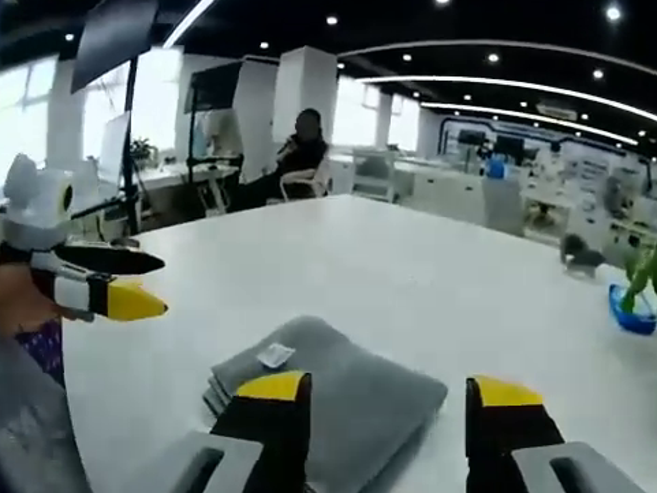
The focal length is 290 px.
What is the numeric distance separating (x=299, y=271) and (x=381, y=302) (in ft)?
0.61

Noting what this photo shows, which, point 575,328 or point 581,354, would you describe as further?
point 575,328

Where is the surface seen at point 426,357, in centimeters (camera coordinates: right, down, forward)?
(12.2, 14.5, 33.9)

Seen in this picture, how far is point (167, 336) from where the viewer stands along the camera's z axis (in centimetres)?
35.0

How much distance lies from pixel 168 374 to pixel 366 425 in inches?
9.31

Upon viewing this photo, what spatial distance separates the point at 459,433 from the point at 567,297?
476 millimetres

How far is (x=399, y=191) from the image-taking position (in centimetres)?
276.6

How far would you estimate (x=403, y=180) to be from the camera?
2.72m

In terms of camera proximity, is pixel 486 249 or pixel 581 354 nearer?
pixel 581 354

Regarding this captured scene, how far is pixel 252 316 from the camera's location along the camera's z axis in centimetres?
41.8

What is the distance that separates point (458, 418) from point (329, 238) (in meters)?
0.58

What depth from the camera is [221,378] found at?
262mm

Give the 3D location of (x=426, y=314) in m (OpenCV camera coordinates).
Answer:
(0.155, 0.111, 0.435)

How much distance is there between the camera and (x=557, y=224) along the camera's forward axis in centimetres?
185.9

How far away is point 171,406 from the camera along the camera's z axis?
24.2 cm

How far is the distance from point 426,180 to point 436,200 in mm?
214

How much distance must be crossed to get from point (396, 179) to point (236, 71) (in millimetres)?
1807

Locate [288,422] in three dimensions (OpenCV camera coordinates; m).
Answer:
(-0.014, 0.051, 0.073)

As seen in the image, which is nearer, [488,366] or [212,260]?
[488,366]

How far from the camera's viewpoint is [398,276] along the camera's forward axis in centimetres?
56.8

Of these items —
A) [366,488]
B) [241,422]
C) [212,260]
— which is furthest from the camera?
[212,260]

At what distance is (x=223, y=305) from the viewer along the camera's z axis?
0.44 m

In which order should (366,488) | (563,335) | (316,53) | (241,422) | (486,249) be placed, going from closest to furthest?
1. (241,422)
2. (366,488)
3. (563,335)
4. (486,249)
5. (316,53)
